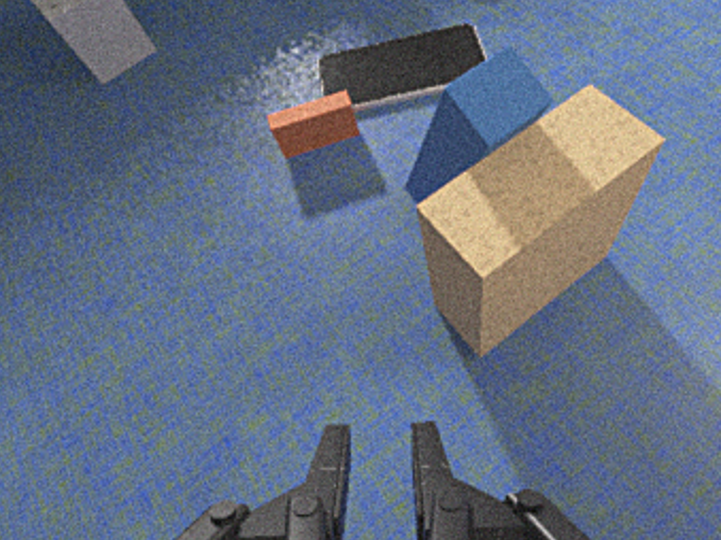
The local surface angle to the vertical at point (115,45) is 0 deg.
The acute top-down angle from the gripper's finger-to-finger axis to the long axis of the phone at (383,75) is 9 deg.
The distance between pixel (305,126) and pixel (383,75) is 98 millimeters.
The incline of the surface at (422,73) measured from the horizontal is 0 deg.
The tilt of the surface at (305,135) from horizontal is 90 deg.
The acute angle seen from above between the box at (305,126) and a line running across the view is 15 deg.
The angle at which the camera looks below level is 63 deg.
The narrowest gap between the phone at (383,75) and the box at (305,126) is 9 millimeters.
